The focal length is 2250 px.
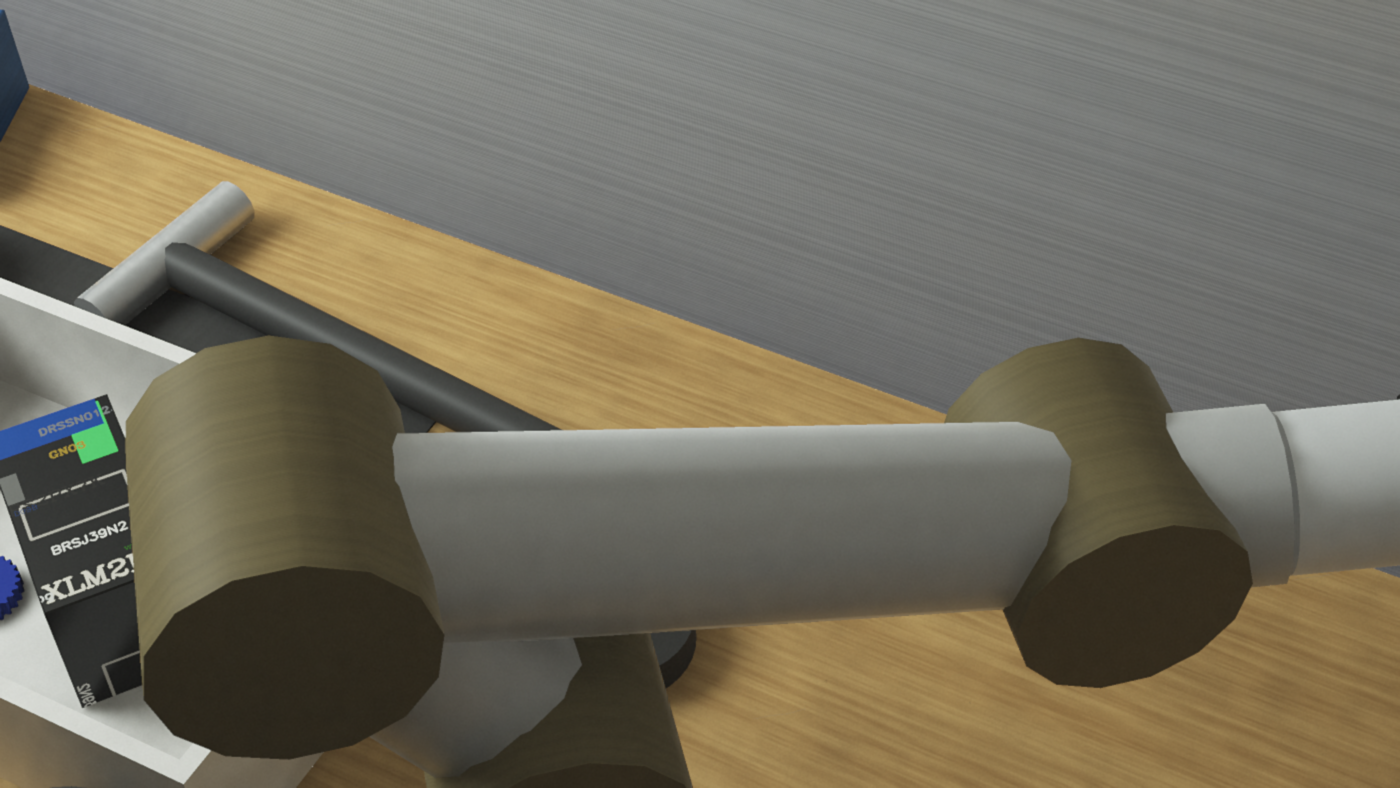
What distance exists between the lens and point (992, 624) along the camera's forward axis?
103.6 cm

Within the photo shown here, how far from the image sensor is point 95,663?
1004mm

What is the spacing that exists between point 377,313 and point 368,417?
487 millimetres

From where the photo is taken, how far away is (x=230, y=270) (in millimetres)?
1188

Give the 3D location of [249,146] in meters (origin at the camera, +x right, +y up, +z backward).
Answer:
(-0.361, 0.198, -1.805)

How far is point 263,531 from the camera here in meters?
0.66

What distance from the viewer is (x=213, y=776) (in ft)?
3.02

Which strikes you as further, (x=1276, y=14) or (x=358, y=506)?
(x=1276, y=14)

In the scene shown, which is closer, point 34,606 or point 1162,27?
point 34,606

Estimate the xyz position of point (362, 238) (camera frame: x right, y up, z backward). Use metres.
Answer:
(-0.186, 0.086, -1.241)

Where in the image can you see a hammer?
(283,313)

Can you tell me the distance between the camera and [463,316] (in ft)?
3.92

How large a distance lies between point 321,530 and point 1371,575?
570mm

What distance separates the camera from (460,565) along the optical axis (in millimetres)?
711

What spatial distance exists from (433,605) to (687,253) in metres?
0.95

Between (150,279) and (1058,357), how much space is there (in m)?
0.54

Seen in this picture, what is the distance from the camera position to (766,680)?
1019 millimetres
